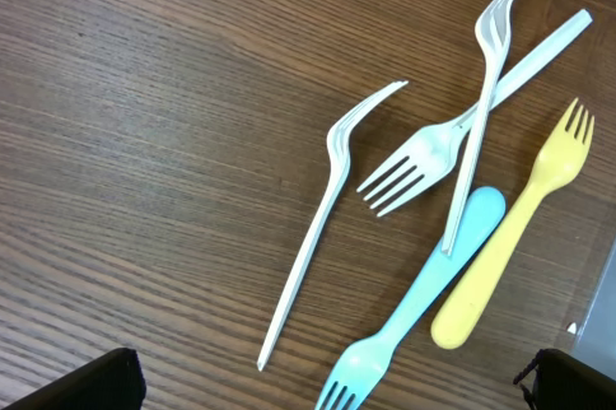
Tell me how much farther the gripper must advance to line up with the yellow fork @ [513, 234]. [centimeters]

The yellow fork @ [513, 234] is 13.3 centimeters ahead.

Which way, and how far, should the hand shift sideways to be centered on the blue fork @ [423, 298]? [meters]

Probably 0.045 meters right.

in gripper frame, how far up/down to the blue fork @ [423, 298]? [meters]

The up/down move of the end effector in its own frame that lines it up with the blue fork @ [423, 298] is 0.062 meters down.

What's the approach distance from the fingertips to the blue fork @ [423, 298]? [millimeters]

I'd say 111 millimeters.

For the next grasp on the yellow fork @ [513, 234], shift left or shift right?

Hmm, right.

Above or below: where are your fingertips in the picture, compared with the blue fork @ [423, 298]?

The fingertips appear below the blue fork @ [423, 298] in the picture.

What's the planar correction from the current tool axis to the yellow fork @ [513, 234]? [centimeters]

The gripper should go 9.7 centimeters right and 3.5 centimeters down.

